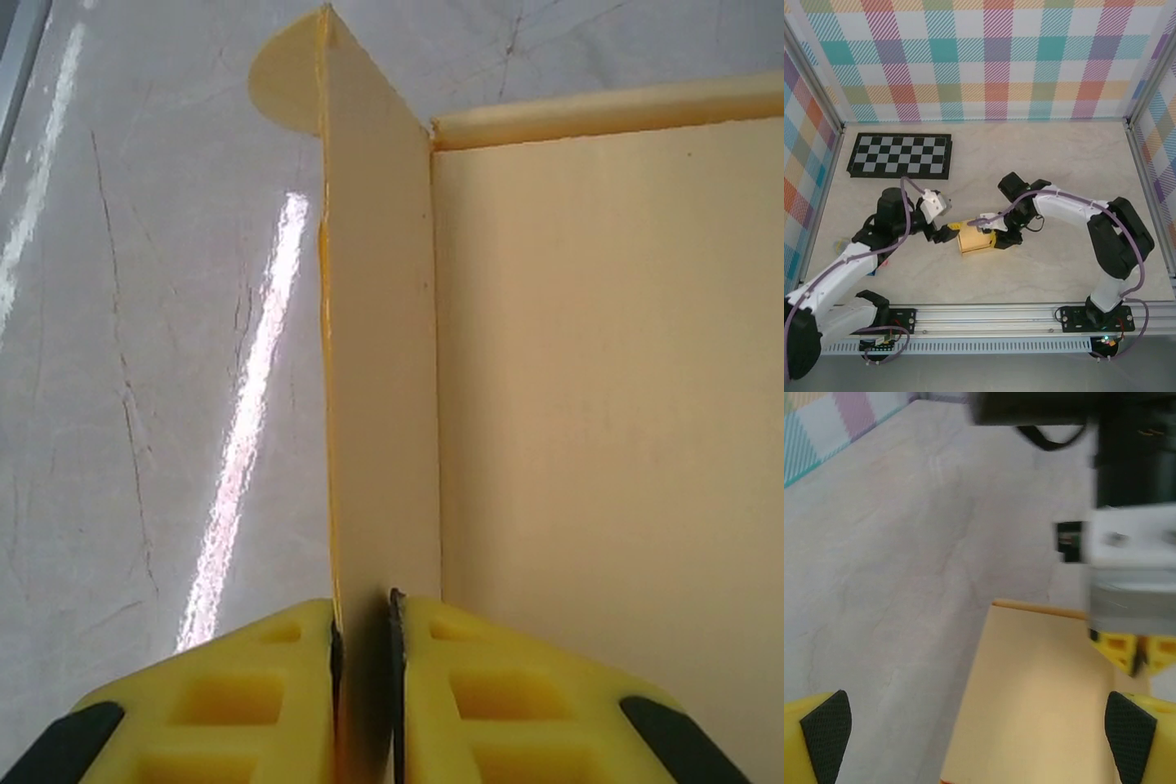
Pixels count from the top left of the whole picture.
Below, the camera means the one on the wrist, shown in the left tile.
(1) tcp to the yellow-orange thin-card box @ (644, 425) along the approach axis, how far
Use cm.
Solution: Roughly 5.3 cm ahead of the tips.
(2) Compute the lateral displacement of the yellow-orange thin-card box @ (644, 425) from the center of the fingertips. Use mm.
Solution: Maybe 60 mm right.
